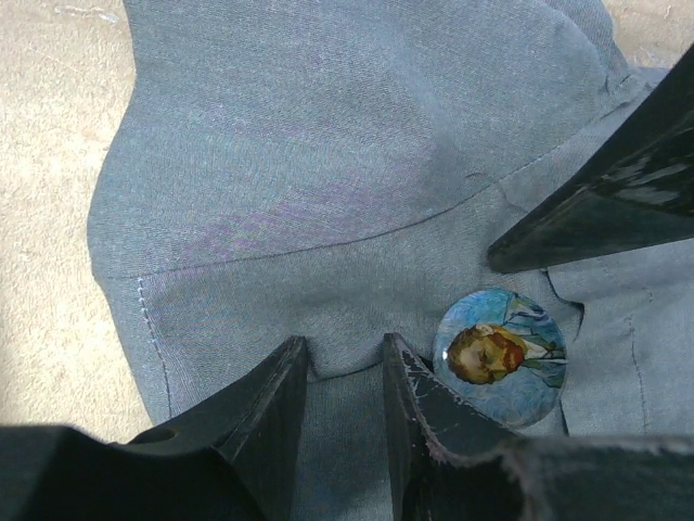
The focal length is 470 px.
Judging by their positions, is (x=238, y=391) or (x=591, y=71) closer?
(x=238, y=391)

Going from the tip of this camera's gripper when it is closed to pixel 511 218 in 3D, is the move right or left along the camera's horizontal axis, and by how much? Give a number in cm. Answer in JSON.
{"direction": "right", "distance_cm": 5.7}

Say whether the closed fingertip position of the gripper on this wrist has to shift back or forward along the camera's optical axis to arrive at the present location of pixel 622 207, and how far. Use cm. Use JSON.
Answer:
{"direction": "back", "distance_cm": 3.2}

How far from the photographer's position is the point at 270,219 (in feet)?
0.469

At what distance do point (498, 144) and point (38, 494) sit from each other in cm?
15.4

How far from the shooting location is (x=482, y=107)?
154 millimetres

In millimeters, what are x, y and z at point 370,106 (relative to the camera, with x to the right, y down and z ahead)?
(8, -48, 147)

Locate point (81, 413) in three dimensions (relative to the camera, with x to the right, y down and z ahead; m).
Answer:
(-0.079, 0.046, 0.142)

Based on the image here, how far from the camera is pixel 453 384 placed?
0.139 m

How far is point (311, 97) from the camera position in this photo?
0.146 metres

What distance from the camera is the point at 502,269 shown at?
0.152 m

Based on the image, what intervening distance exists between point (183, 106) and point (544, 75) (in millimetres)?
119

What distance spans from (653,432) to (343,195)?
5.68 inches

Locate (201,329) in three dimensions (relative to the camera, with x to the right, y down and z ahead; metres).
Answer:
(-0.043, 0.020, 0.140)

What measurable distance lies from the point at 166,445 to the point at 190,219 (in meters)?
0.087

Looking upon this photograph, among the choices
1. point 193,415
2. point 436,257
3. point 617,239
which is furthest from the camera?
point 436,257

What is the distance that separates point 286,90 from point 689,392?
18.4 centimetres

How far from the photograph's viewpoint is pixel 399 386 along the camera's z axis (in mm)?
100

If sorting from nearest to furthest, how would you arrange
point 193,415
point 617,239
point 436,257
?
point 193,415
point 617,239
point 436,257

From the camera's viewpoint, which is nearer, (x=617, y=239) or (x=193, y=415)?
(x=193, y=415)

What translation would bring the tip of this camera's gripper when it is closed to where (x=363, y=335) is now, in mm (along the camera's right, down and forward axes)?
(6, -2, 1)

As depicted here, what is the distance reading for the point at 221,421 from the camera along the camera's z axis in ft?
0.264

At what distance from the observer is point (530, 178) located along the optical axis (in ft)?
0.524

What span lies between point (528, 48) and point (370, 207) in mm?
77

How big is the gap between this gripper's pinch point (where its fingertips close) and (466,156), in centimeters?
7.3

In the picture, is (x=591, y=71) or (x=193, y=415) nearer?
(x=193, y=415)

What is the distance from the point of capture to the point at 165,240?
5.49 inches
